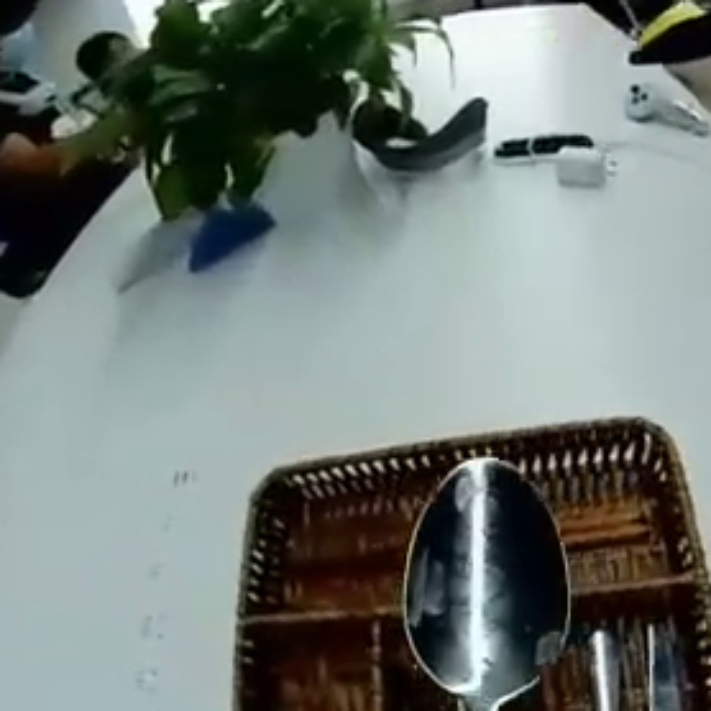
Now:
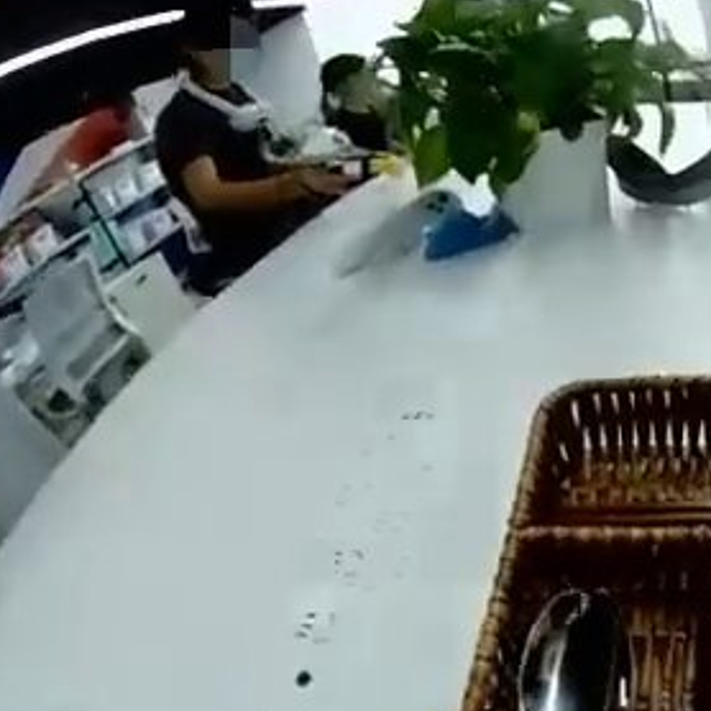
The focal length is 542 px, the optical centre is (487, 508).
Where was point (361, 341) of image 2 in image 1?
[139, 383]
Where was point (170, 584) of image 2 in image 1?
[43, 657]
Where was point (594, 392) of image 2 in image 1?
[295, 474]
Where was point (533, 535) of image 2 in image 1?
[251, 623]
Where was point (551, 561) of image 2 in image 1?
[273, 636]
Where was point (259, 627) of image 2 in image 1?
[113, 687]
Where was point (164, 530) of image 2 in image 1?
[25, 606]
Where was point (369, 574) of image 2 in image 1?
[173, 633]
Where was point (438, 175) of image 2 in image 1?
[181, 203]
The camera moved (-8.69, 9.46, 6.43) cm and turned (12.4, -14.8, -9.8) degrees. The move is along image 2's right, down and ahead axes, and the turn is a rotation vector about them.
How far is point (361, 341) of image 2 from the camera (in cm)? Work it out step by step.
Match in image 1: (139, 383)
Lens distortion: too large to triangulate
Depth ~ 49.2 cm
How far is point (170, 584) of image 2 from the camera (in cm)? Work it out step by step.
Match in image 1: (43, 657)
Lens distortion: too large to triangulate
Depth ~ 33.0 cm
